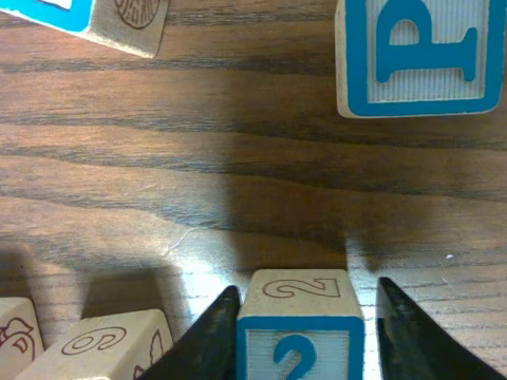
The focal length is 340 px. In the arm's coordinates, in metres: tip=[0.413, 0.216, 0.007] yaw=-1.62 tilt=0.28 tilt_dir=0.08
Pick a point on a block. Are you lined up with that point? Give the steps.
Block: pixel (300, 327)
Spot straight below the gripper: (300, 314)
Gap right in the picture ≈ 0.001 m
Gap up in the picture ≈ 0.006 m (measured parallel to the ground, though from here the point appears below the landing spot)
Picture right, in the arm's axes = (cos(yaw), sin(yaw)) = (cos(-1.62), sin(-1.62)) = (-0.049, -0.999)
Picture up, in the arm's axes = (-sin(yaw), cos(yaw)) = (0.999, -0.049)
Move = gap right × picture right + gap up × picture up = 0.001 × (-0.049, -0.999) + 0.006 × (0.999, -0.049) = (0.006, -0.001) m
Goal = tip + move = (0.413, 0.216) + (0.006, -0.001) = (0.419, 0.215) m
Distance to move = √(0.006² + (-0.001)²) = 0.006 m
Lined up (within 0.02 m)? 0.006 < 0.02, so yes
